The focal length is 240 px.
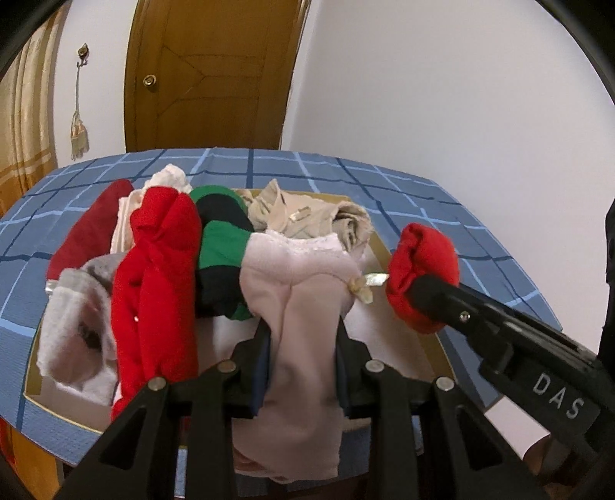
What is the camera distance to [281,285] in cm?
11.5

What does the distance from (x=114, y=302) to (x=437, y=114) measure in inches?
33.64

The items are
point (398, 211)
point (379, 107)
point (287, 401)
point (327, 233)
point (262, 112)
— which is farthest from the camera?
point (262, 112)

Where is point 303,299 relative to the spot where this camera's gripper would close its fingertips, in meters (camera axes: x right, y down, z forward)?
(0.001, -0.018, -0.024)

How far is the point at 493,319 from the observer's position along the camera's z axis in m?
0.065

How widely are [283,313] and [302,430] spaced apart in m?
0.055

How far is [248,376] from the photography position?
0.244ft

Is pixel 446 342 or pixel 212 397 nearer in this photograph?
pixel 212 397

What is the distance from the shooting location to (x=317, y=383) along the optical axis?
0.085 meters

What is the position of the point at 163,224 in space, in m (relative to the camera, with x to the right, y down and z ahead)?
(-0.084, -0.024, 0.124)

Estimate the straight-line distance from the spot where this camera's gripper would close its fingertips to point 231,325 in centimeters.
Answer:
6.5

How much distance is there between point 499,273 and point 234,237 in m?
0.420

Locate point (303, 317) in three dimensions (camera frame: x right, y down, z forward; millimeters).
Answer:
(1, 24, 101)

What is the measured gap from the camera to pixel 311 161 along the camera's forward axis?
1.598ft

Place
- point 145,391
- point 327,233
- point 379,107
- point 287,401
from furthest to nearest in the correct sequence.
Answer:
point 379,107 → point 327,233 → point 287,401 → point 145,391

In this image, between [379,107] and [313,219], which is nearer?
[313,219]

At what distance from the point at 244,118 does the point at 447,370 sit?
1355mm

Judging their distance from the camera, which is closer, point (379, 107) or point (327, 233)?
point (327, 233)

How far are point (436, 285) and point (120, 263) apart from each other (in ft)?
0.578

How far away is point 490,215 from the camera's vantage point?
0.498 meters

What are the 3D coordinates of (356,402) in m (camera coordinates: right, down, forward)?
(0.018, 0.046, 0.067)

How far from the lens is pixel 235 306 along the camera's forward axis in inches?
6.09

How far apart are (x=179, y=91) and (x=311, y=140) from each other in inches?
29.69

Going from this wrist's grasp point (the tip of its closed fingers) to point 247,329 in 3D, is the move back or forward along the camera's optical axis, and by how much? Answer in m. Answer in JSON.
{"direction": "forward", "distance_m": 0.037}

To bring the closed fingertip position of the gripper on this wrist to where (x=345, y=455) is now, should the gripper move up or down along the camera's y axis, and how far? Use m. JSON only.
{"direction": "down", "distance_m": 0.084}

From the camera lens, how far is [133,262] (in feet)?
0.364

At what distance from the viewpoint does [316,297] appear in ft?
0.353
